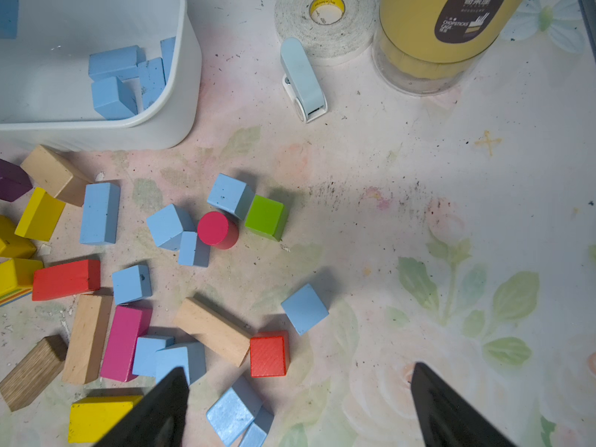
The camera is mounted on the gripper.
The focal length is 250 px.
Prompt: Plotting raw top-origin pixel (x, y) centers on a standard y-up chart, which point sits nearer the chart's bottom, the long blue brick near <100, 215> or the red cube near <269, 343>?
Response: the long blue brick

Prompt: From the camera's view, is it untrue that the red cube near <269, 343> is not to the right of the long blue brick near <100, 215>?
Response: yes

Prompt: To hide the bare-wood block near <35, 371>, which half of the photo should you cover, the left or right?
Response: left

Prompt: Reading the objects left to right like words in a sentence, does the blue cube near <306, 311> come before or after the long blue brick near <100, 215>?
Response: after

